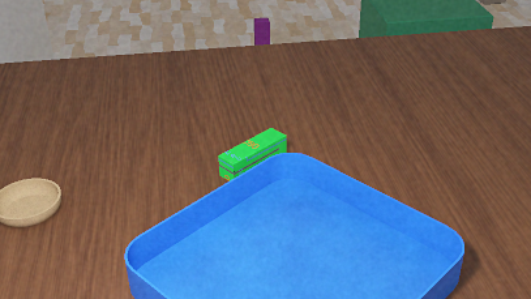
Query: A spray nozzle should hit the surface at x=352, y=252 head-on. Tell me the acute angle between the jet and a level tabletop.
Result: About 90 deg
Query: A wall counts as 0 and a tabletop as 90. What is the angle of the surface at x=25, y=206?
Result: About 90 deg
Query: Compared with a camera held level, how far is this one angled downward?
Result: About 34 deg
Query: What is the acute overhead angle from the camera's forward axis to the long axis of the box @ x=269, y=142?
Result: About 46 deg
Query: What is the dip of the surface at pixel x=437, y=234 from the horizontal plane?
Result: About 90 deg
